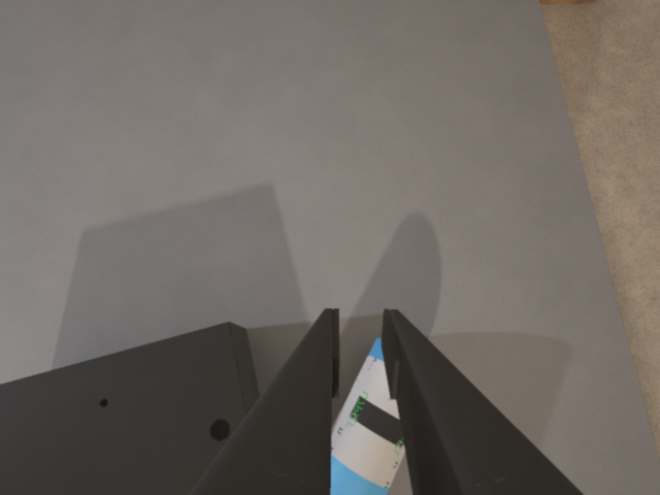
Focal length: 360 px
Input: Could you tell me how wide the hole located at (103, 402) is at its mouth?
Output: Around 6 mm.
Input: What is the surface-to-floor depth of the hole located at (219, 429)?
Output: Around 5 mm.
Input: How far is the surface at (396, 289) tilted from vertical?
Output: Around 90 degrees.
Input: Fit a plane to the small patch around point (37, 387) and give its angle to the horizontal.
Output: Around 0 degrees.
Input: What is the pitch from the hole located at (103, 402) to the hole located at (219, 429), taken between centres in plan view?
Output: Around 81 mm.
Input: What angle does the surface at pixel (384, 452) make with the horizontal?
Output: Around 20 degrees.
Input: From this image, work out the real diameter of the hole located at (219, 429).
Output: Around 13 mm.
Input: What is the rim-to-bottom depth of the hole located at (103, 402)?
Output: Around 6 mm.
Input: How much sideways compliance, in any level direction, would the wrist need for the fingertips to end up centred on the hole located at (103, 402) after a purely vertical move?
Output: Around 168 mm.
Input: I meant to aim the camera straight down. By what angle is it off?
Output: Around 18 degrees.
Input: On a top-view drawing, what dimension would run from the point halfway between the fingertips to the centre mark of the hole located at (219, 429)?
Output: Around 100 mm.
